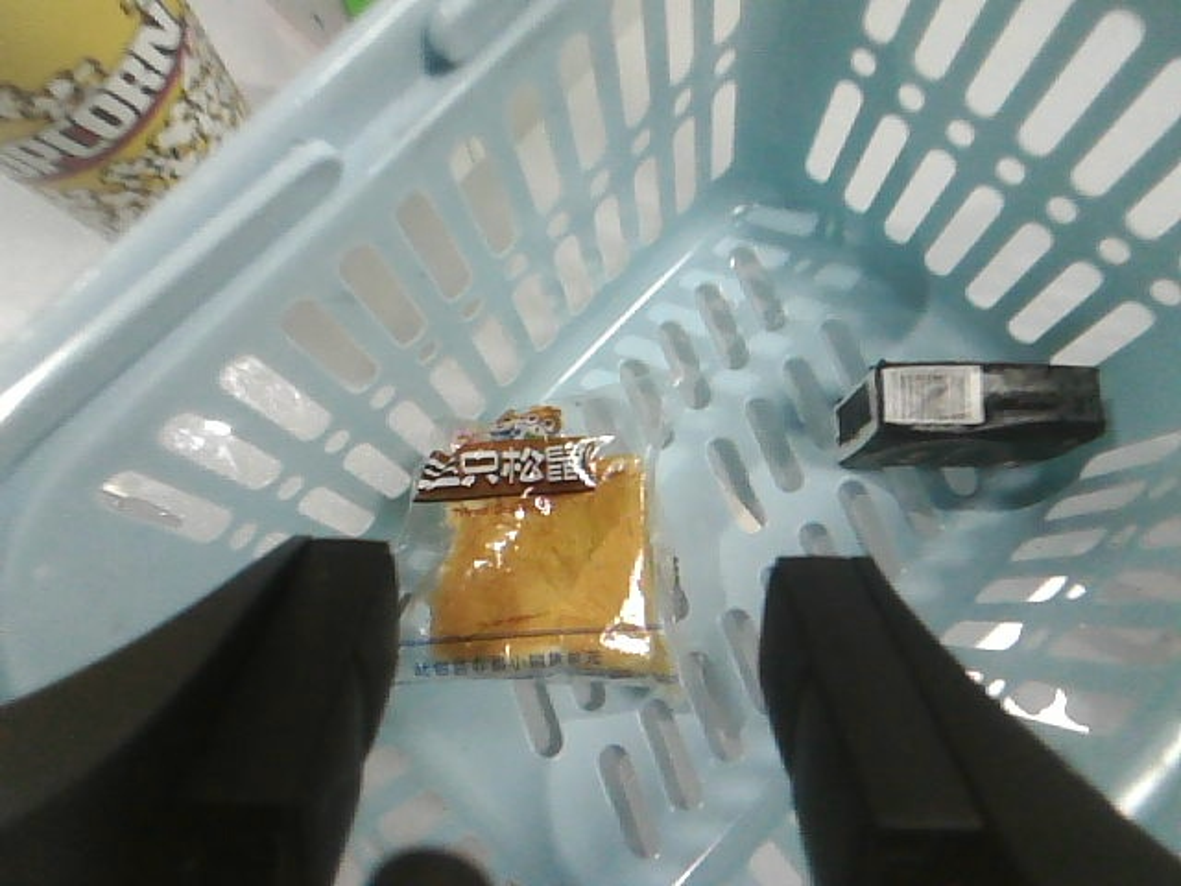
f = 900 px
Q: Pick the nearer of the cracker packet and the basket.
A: The closer one is the cracker packet.
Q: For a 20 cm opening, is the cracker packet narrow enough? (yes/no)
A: yes
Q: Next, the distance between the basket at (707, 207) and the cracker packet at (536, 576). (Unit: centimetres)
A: Straight line: 16.5 cm.
